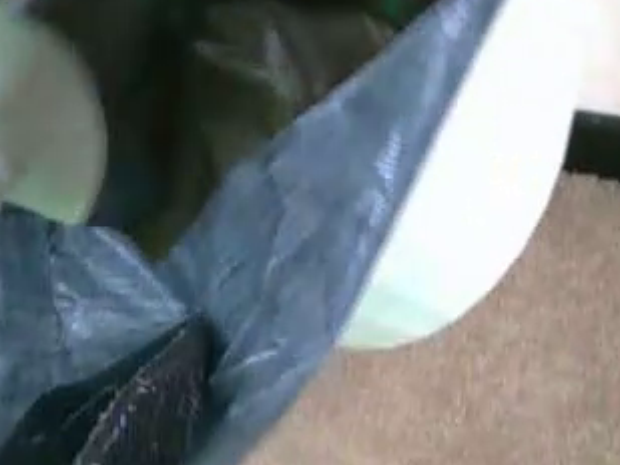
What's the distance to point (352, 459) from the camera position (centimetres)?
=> 49.4 cm.
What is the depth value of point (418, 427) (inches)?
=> 19.5 in.
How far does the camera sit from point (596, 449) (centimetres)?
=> 43.8 cm.
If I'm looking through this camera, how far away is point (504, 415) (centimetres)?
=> 47.8 cm.
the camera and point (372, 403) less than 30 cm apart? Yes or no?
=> No.
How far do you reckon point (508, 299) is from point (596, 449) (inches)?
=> 4.8 in.
